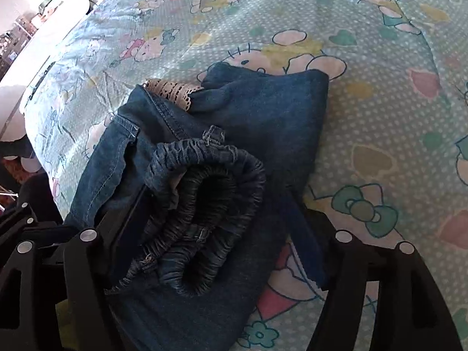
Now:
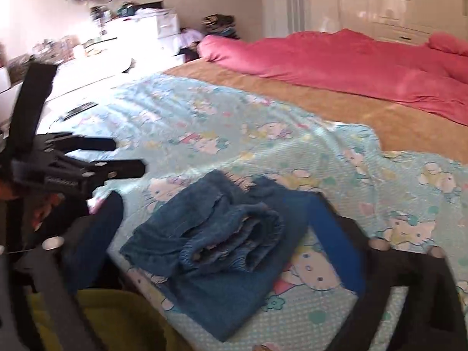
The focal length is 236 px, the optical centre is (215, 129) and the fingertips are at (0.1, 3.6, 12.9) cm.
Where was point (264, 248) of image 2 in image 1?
[224, 238]
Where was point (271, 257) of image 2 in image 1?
[241, 251]
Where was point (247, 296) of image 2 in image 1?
[209, 328]
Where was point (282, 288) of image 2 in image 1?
[273, 309]
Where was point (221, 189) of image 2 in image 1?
[140, 118]
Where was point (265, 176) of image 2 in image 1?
[226, 63]
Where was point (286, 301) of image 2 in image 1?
[282, 333]
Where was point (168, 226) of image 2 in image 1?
[81, 212]
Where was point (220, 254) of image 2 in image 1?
[141, 264]
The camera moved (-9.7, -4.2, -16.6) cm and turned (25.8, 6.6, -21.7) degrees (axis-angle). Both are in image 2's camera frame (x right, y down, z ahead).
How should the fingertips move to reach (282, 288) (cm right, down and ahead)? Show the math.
Match in image 1: (273, 309)
Lens distortion: significant, but it mostly cancels in the depth
Corrected for the turn = (273, 309) rotated by (-25.8, -6.6, 21.7) degrees = (124, 604)
Disparity in y = 604 - 288 = 316 px
Pixels from centre = 604 - 129 = 475 px
Depth = (focal length * move down - pixels from centre * move ahead) / disparity = (236 * (-4.2) - 475 * (-16.6)) / 316 = (-991.2 - (-7885)) / 316 = 6893.8 / 316 = 21.8 cm
Right of the camera: about 7.7 cm
Down from the camera: about 18.3 cm
Offset = (right, down, depth) - fingertips = (7.7, 18.3, 21.8) - (0.1, 3.6, 12.9) = (7.6, 14.7, 8.9) cm
Would closing now pinch that exact spot? no
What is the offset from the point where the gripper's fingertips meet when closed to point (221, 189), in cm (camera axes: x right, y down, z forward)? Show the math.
Match in image 1: (140, 118)
Lens distortion: small
Corrected for the turn = (140, 118) rotated by (-25.8, -6.6, 21.7) degrees = (93, 192)
Disparity in x = 93 - 221 = -128 px
Pixels from centre = 93 - 215 = -122 px
Depth = (focal length * move right - pixels from centre * move ahead) / disparity = (236 * (-9.7) - (-122) * (-16.6)) / (-128) = (-2289.2 - 2025.2) / (-128) = -4314.4 / (-128) = 33.7 cm
Right of the camera = (x - centre x) * depth / focal length = (221 - 215) * 33.7 / 236 = 0.9 cm
Down from the camera = (y - centre y) * depth / focal length = (189 - 129) * 33.7 / 236 = 8.6 cm
Offset = (right, down, depth) - fingertips = (0.9, 8.6, 33.7) - (0.1, 3.6, 12.9) = (0.8, 5.0, 20.8) cm
Would closing now pinch that exact spot? no
